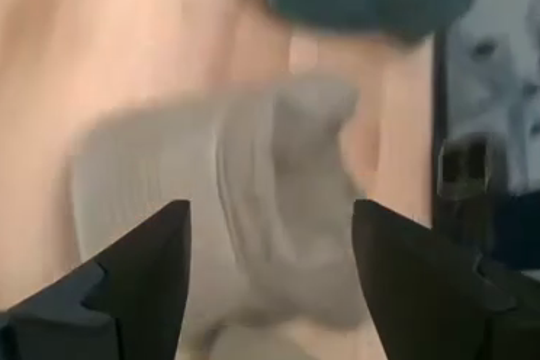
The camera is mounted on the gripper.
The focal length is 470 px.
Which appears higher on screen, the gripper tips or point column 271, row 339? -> The gripper tips.
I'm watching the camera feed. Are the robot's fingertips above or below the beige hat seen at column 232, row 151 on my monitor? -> Below.
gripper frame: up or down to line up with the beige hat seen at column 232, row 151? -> Down.
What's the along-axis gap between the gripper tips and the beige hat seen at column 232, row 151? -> 13.9cm.
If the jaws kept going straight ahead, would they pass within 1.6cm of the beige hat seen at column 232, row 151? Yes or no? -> no
